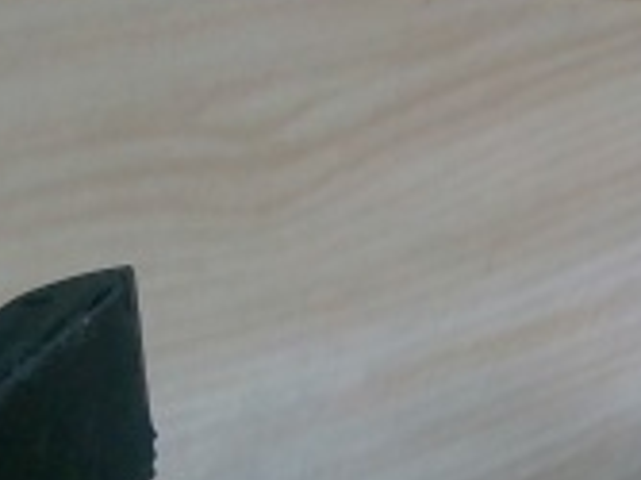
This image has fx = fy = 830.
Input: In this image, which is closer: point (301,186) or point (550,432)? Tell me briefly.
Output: Point (550,432), it seems.
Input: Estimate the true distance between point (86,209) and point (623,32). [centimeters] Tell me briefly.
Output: Around 14.1 cm.
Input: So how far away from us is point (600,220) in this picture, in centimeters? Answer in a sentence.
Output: Its depth is about 17.0 cm.
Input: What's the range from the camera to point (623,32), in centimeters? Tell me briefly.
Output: Maybe 21.3 cm.
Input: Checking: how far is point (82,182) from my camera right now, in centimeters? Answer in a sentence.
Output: The depth is 19.6 cm.
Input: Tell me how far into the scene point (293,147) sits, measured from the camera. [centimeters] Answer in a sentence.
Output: That's 19.6 cm.
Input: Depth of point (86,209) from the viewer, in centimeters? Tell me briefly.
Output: Estimated at 19.0 cm.
